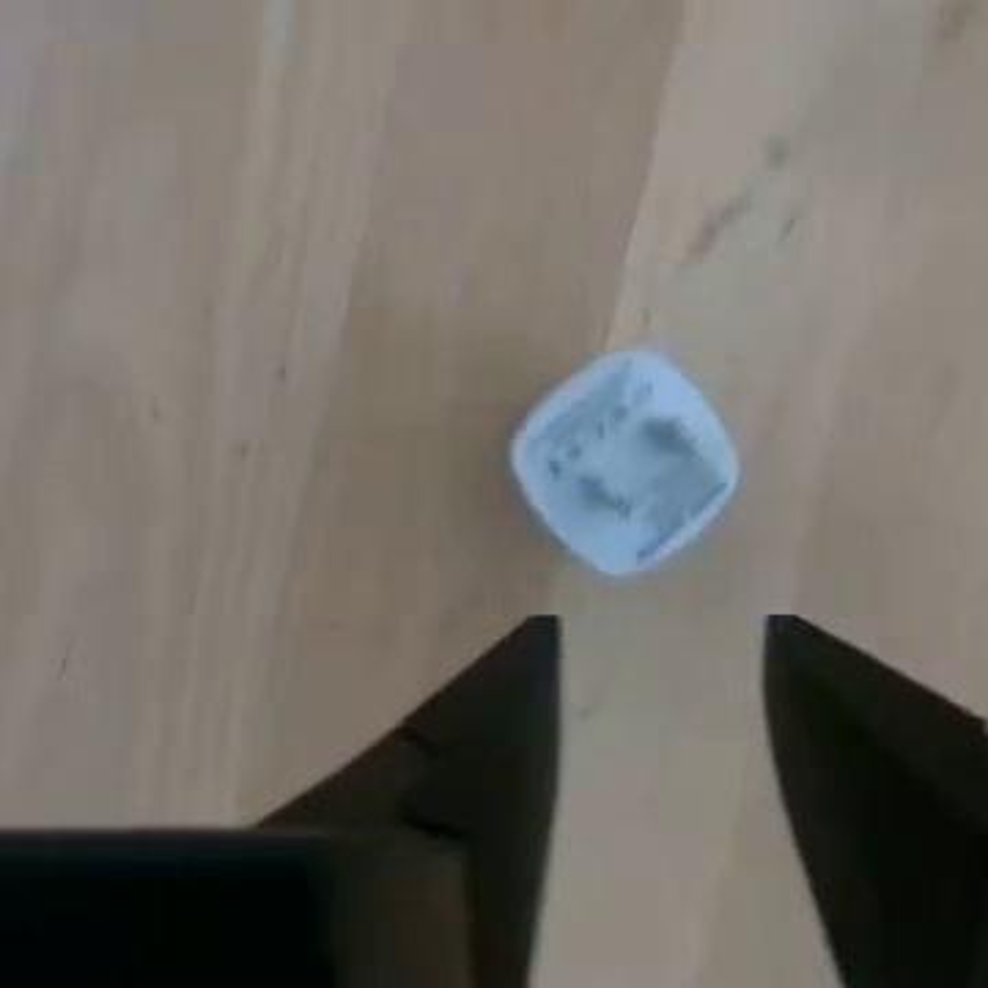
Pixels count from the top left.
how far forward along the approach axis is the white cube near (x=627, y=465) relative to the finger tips 3.3 cm along the approach axis.
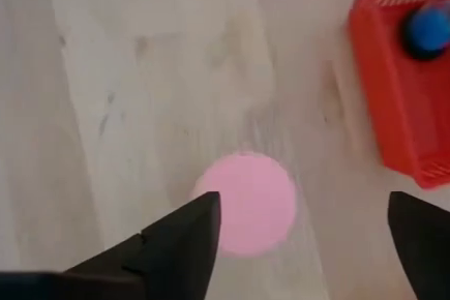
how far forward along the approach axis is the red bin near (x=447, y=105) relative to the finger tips 17.1 cm along the approach axis.
